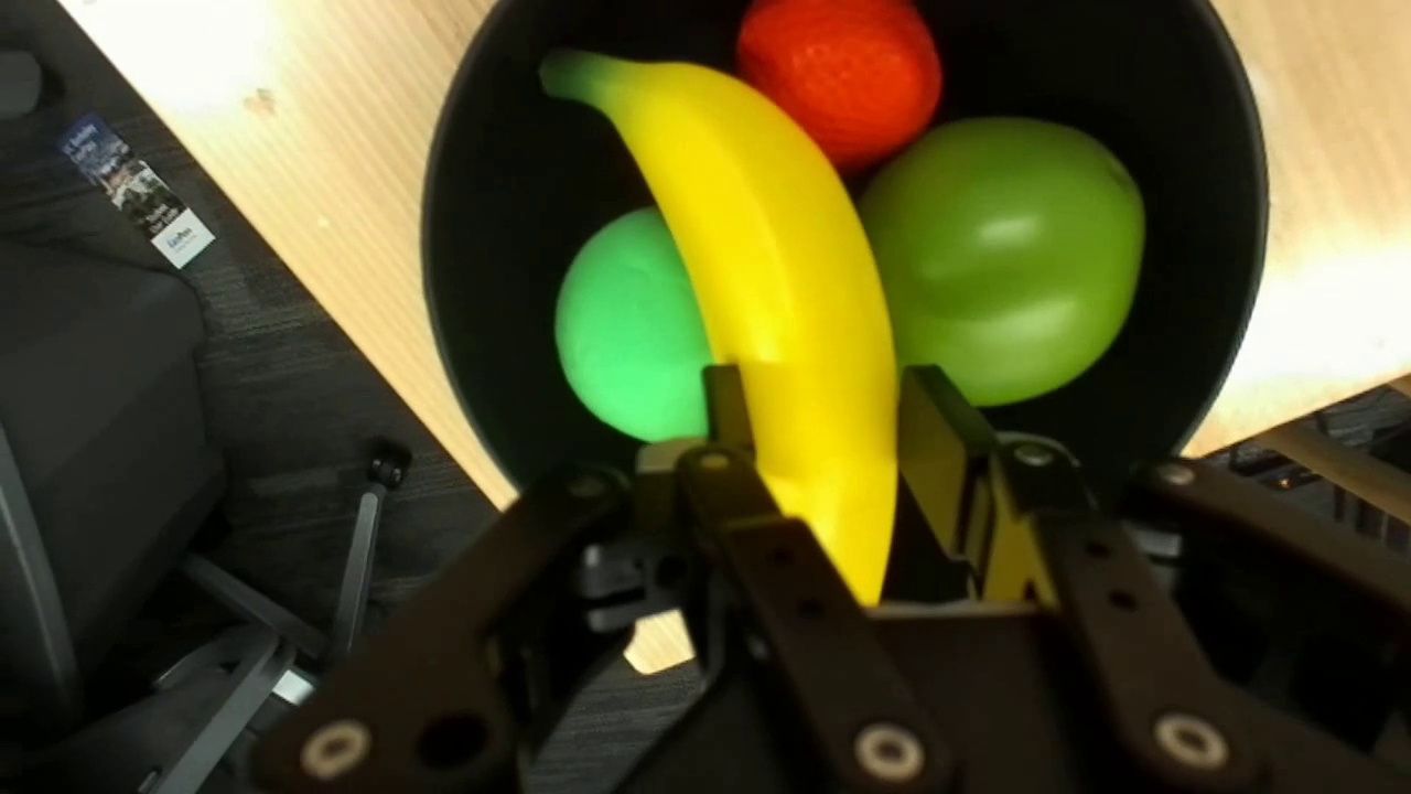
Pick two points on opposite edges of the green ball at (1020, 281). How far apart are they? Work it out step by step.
Actual size ≈ 6.9 cm
Edge pixels: (977, 119), (1050, 391)
Size in pixels = sqrt((1050 - 977)^2 + (391 - 119)^2) = 282 px
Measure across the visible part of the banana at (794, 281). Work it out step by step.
Actual size ≈ 3.8 cm
Edge pixels: (706, 332), (867, 241)
Size in pixels = sqrt((867 - 706)^2 + (332 - 241)^2) = 185 px
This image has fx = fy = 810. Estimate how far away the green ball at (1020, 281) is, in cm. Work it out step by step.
Depth = focal length * actual size / size in pixels = 810 * 6.9 / 282 = 19.8 cm
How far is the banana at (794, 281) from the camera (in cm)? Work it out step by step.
Depth = focal length * actual size / size in pixels = 810 * 3.8 / 185 = 16.6 cm
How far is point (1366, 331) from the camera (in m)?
0.240
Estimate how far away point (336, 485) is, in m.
1.260
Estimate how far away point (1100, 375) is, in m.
0.218
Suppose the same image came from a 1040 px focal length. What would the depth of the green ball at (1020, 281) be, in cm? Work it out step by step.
Depth = focal length * actual size / size in pixels = 1040 * 6.9 / 282 = 25.4 cm
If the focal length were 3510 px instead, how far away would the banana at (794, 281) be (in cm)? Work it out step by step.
Depth = focal length * actual size / size in pixels = 3510 * 3.8 / 185 = 72.1 cm
